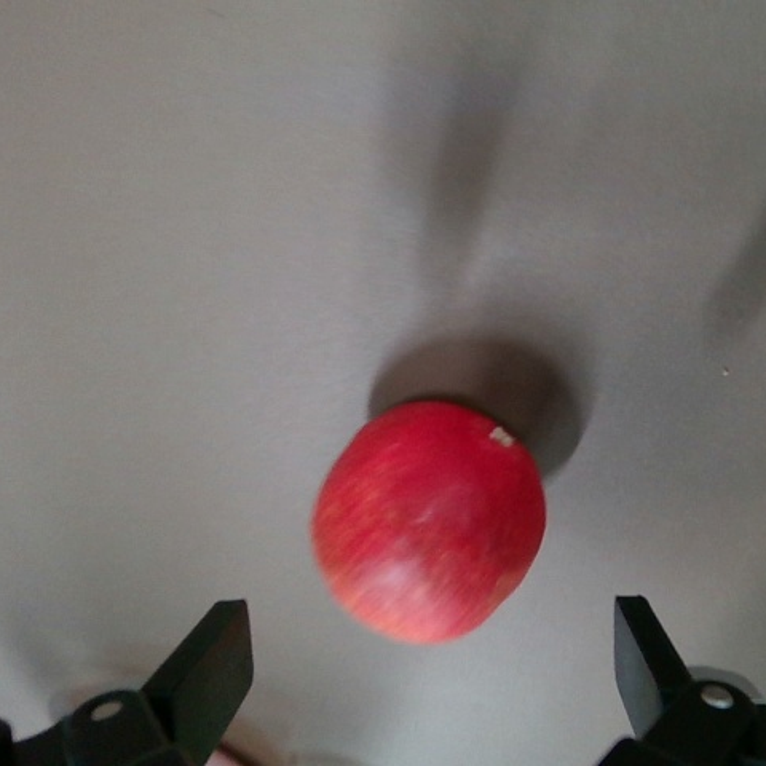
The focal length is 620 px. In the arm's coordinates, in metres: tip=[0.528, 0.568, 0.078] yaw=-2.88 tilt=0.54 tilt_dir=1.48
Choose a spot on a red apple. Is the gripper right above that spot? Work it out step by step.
Red apple: at (430, 509)
Spot straight below the gripper: (449, 553)
Gap right in the picture ≈ -0.008 m
Gap up in the picture ≈ 0.009 m
Picture right, in the arm's axes = (cos(yaw), sin(yaw)) = (cos(-2.88), sin(-2.88)) = (-0.966, -0.259)
Picture up, in the arm's axes = (-sin(yaw), cos(yaw)) = (0.259, -0.966)
Move = gap right × picture right + gap up × picture up = -0.008 × (-0.966, -0.259) + 0.009 × (0.259, -0.966) = (0.010, -0.007) m
Target = tip + move = (0.528, 0.568) + (0.010, -0.007) = (0.538, 0.561) m
Length of the move = √(0.010² + (-0.007)²) = 0.012 m
Lined up (within 0.02 m)? 0.012 < 0.02, so yes
